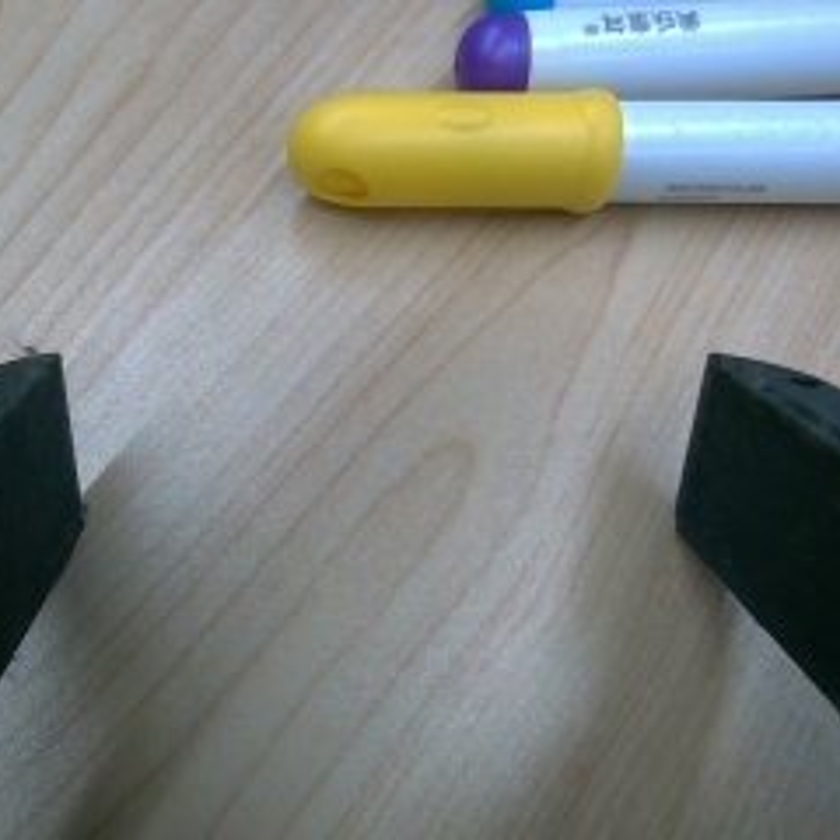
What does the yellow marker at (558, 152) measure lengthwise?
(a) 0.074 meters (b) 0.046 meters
b
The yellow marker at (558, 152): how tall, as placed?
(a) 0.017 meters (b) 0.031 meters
a
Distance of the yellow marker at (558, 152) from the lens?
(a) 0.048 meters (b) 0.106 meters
b
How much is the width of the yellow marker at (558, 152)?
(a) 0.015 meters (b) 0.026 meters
a
